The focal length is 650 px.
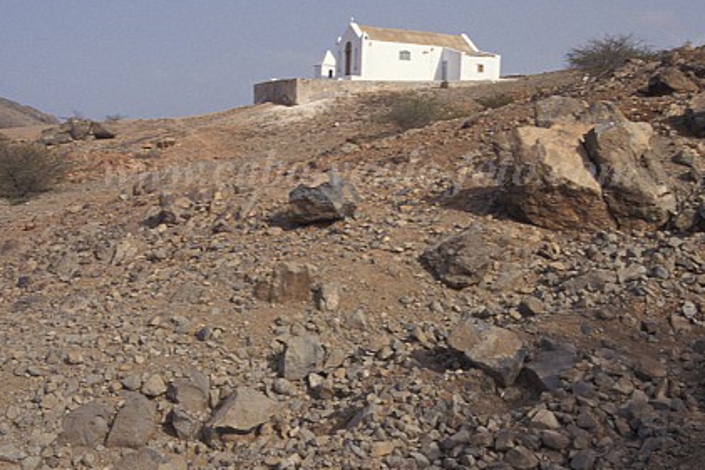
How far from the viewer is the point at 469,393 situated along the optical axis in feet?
14.6

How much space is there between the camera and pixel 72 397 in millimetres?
4864

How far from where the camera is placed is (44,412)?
4741mm

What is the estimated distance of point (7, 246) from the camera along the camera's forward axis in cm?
803

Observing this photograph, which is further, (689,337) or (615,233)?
(615,233)

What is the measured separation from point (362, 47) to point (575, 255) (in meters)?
28.3

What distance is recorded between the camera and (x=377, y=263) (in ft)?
19.5

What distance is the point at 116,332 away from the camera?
5.50 m

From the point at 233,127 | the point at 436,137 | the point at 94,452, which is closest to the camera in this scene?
the point at 94,452

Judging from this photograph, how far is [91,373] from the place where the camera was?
199 inches

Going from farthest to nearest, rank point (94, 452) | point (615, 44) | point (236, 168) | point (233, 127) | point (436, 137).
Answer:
point (233, 127) > point (615, 44) > point (236, 168) > point (436, 137) > point (94, 452)

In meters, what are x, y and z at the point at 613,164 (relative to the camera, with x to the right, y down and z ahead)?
(2.51, -0.69, 6.10)

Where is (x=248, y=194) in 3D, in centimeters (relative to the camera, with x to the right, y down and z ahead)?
(-128, -52, 804)

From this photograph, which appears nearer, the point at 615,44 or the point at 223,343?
the point at 223,343

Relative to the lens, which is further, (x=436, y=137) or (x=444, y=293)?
(x=436, y=137)

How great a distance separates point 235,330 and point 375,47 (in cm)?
2899

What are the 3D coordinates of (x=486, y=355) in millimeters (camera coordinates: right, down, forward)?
(936, 821, 4575)

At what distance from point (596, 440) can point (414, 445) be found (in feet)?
3.50

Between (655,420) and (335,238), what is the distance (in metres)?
3.44

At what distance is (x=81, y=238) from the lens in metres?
7.77

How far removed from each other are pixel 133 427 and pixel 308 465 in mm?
1304

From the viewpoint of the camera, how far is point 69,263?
6963 millimetres

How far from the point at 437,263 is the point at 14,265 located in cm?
480
